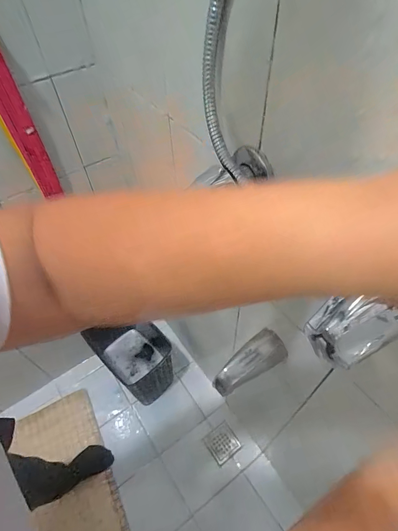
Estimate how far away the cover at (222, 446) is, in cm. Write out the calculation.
Edge pixels: (212, 430), (232, 457)
Real span ≈ 11.7 cm
Apparent span = sqrt((232 - 212)^2 + (457 - 430)^2) = 34 px
Focal length ≈ 320 px
Distance from the camera = focal length * real span / apparent span = 320 * 11.7 / 34 = 110.1 cm
